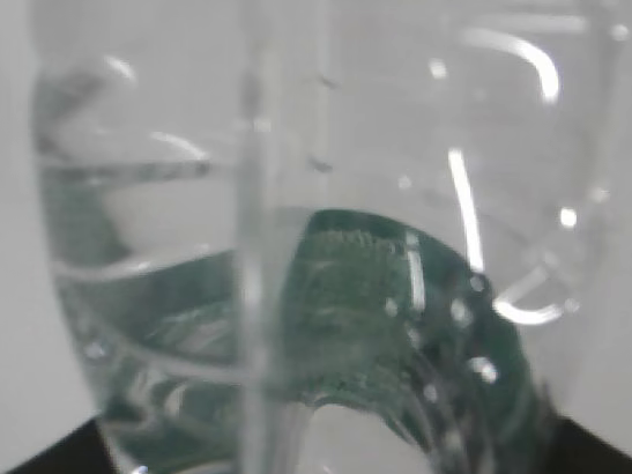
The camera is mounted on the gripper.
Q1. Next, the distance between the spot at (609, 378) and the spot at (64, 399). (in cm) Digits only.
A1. 32.3

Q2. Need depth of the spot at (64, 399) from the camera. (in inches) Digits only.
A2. 14.7

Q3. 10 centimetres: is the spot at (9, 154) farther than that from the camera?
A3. Yes.

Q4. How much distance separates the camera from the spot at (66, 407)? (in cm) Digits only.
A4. 37.7

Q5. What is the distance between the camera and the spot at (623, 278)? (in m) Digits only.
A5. 0.292

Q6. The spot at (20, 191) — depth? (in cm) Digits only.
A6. 31.3

